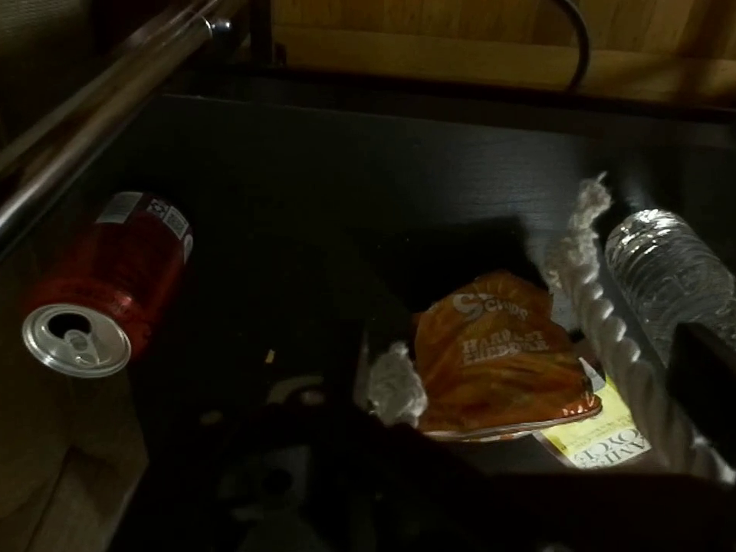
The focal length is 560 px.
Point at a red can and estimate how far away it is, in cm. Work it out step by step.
Position in the image: (124, 276)
Opposite edges: (47, 366), (180, 212)
Size in the image = sqrt((180 - 47)^2 + (366 - 212)^2) = 203 px
True size: about 12.4 cm
Depth = focal length * true size / size in the image = 560 * 12.4 / 203 = 34.2 cm
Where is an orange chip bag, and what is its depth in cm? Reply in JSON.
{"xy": [499, 361], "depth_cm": 37.8}
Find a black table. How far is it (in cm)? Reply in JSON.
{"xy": [316, 199], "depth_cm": 39.7}
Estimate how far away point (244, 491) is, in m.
0.11
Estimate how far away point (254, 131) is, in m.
0.37
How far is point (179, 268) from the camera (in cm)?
36.8
